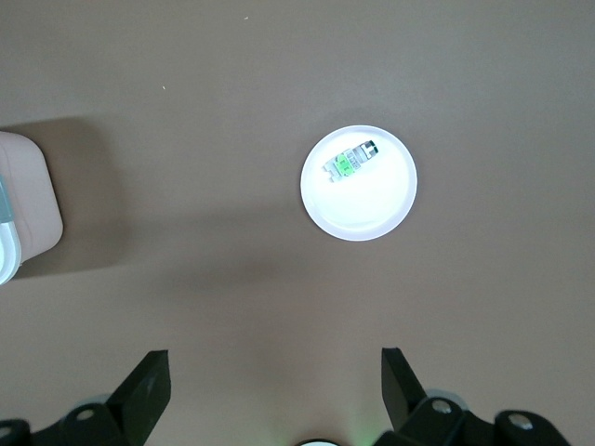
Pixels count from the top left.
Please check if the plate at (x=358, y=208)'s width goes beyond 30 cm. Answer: No
